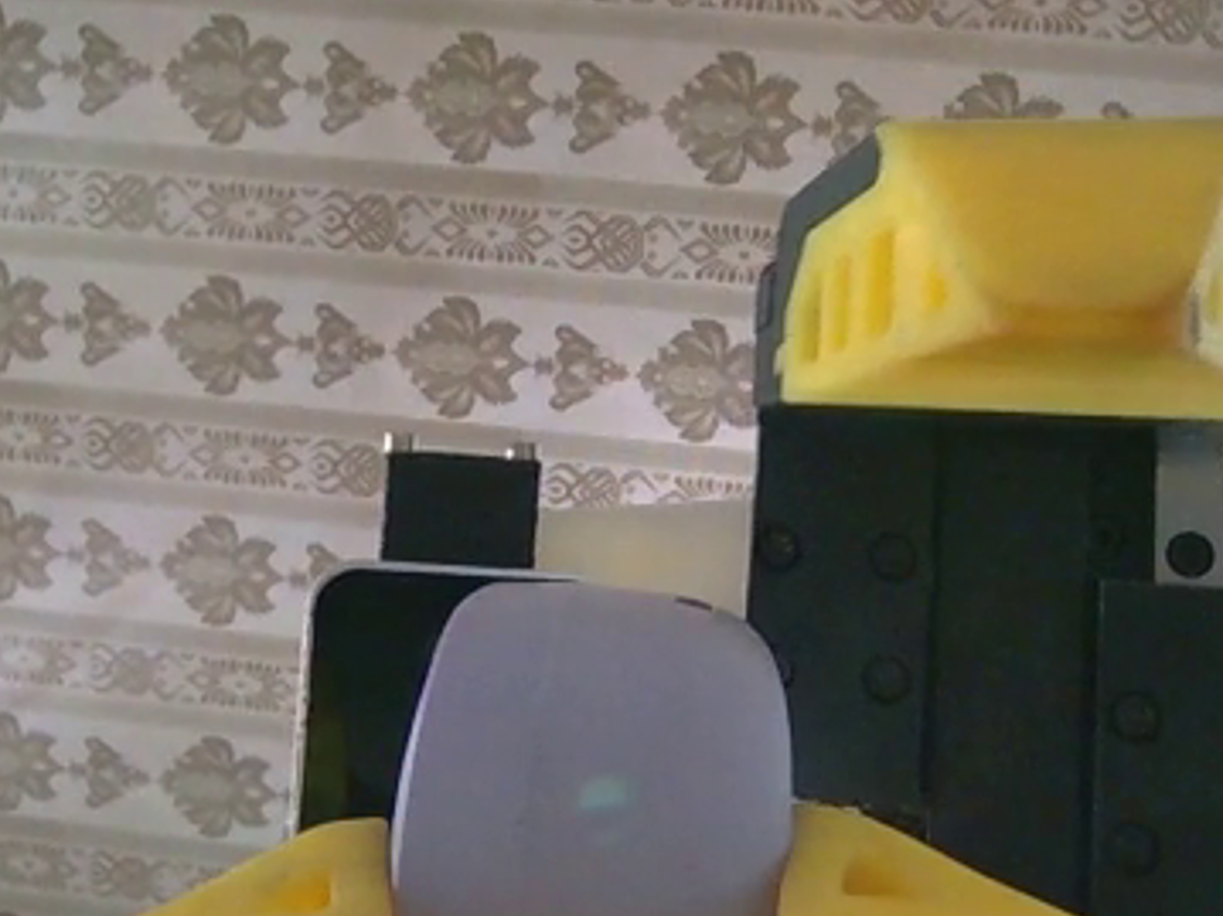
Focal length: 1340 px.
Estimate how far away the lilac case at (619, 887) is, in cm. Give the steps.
Real span ≈ 2.3 cm
Endpoints: (392, 870), (773, 899)
Apparent span = √((773 - 392)² + (899 - 870)²) = 382 px
Distance from the camera = focal length × real span / apparent span = 1340 × 2.3 / 382 = 8.1 cm
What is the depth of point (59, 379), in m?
0.768
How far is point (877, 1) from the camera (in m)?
0.678
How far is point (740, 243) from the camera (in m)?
0.712
